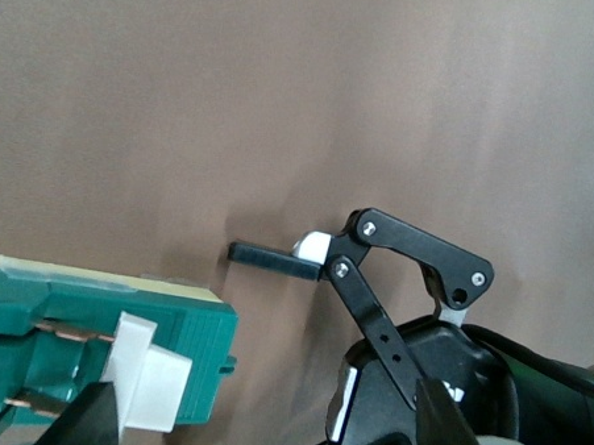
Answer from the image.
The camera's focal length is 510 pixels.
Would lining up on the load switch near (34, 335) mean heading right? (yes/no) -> no
